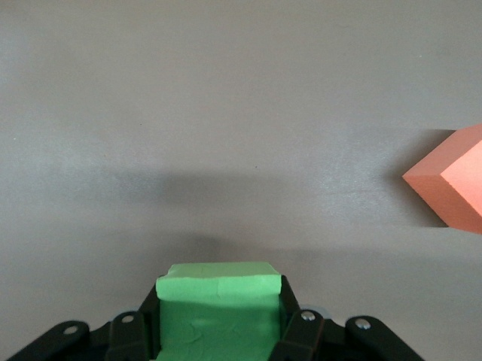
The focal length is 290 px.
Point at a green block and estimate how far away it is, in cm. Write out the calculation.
Location: (220, 307)
Edge pixels: (160, 311), (279, 311)
Size in the image = 279 - 160 = 119 px
Real size ≈ 5.3 cm
Distance from the camera = focal length · real size / size in the image = 290 · 5.3 / 119 = 12.9 cm
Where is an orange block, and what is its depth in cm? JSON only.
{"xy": [446, 178], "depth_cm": 19.5}
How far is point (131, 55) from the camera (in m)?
0.282
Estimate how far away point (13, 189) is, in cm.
29.5
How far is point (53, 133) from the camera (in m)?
0.291
